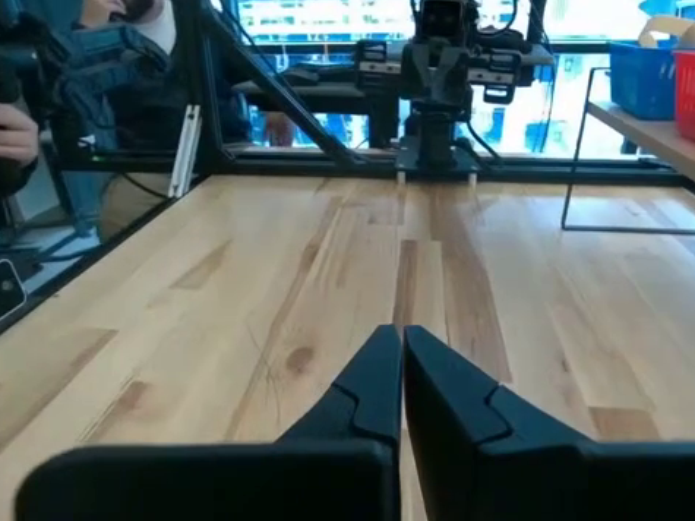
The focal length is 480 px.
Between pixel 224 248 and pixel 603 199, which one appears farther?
pixel 603 199

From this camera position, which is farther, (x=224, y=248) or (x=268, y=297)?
(x=224, y=248)

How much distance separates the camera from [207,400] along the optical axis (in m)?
0.304

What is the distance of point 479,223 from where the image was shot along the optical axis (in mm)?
541

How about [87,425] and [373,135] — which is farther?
[373,135]

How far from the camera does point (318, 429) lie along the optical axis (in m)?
0.061

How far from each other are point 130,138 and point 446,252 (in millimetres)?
653

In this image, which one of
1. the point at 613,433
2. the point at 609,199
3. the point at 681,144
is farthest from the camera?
the point at 609,199

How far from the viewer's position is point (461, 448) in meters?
0.063

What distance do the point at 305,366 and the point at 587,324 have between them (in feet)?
0.732

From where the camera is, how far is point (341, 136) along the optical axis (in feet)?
2.498

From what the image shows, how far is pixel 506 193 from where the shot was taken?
2.043 feet

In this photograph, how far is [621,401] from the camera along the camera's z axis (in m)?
0.294

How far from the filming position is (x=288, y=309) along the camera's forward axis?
0.393 meters

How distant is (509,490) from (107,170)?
3.134 ft

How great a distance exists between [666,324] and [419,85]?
1.084 feet

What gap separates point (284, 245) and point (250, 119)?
393 mm

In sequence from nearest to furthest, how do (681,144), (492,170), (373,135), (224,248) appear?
(681,144) < (224,248) < (492,170) < (373,135)

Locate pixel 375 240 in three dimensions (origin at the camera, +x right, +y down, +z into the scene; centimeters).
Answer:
(3.0, -2.1, 50.2)

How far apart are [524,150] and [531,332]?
0.488 m

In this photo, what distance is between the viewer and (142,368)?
33.2 centimetres

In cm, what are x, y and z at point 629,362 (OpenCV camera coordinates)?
(20.0, 7.2, 32.6)

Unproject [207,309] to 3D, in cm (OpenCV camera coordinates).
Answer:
(-11.5, 4.0, 39.4)
